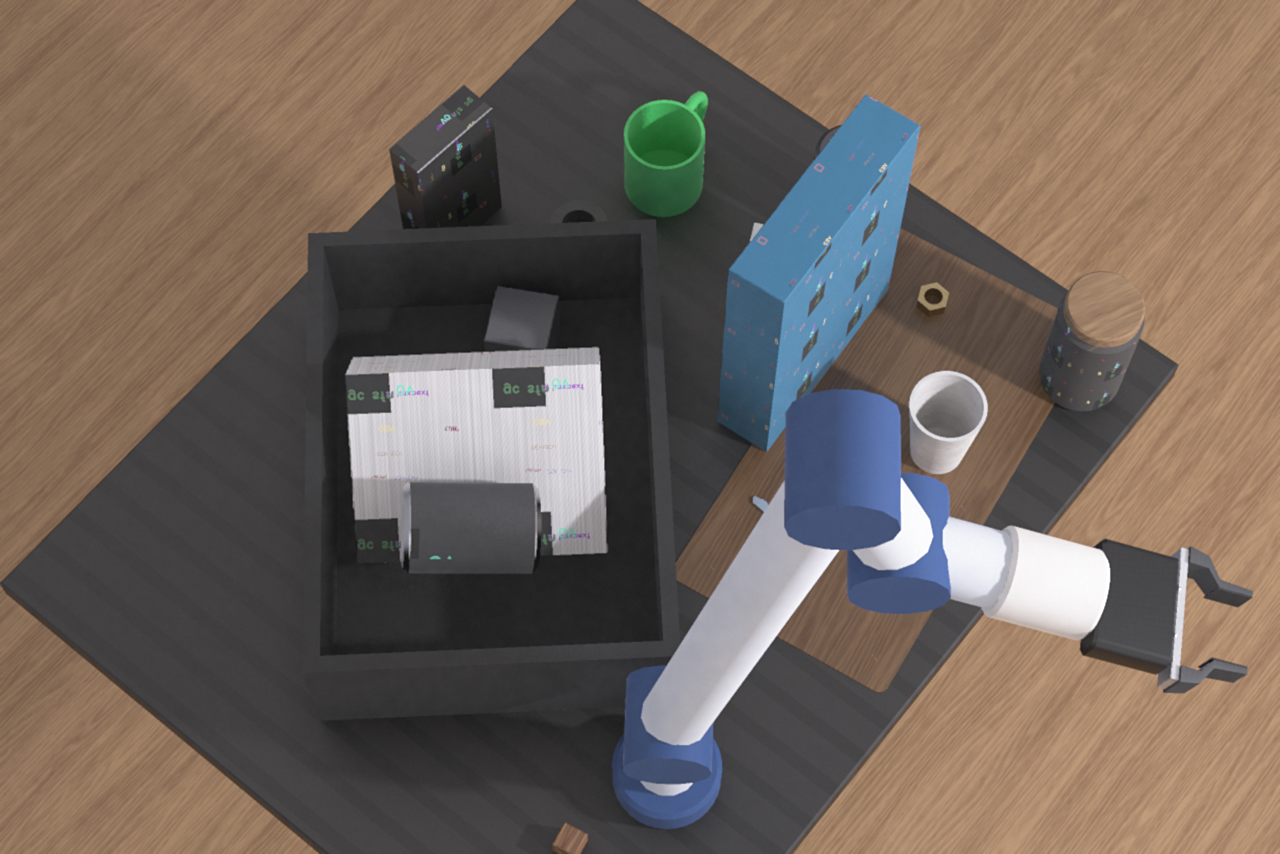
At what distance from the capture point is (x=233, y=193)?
3222 mm

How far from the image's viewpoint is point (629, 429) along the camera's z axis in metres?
2.145

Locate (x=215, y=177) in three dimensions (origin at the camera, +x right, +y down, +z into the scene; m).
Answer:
(-0.564, -0.332, 3.232)

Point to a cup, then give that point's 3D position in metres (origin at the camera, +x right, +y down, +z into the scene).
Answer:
[944,420], at (0.267, -0.006, 2.132)

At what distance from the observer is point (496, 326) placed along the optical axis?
6.973ft

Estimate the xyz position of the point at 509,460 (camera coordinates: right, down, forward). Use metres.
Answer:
(-0.108, 0.028, 2.014)

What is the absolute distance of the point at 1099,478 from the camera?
3049 mm

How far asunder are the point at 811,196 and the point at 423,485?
38.9 cm

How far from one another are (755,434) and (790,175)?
0.280 metres

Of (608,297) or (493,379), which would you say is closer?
(493,379)

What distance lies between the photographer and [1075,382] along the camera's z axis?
2104 millimetres

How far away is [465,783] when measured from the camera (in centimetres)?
201.0

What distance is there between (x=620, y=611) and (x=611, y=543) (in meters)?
0.063

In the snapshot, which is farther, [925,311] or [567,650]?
[925,311]

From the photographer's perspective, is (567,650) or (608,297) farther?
(608,297)

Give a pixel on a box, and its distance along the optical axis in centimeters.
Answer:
(814, 271), 191.5 centimeters

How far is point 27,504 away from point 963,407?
4.599 ft

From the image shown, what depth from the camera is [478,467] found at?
2.014 metres

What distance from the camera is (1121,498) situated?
3.038m
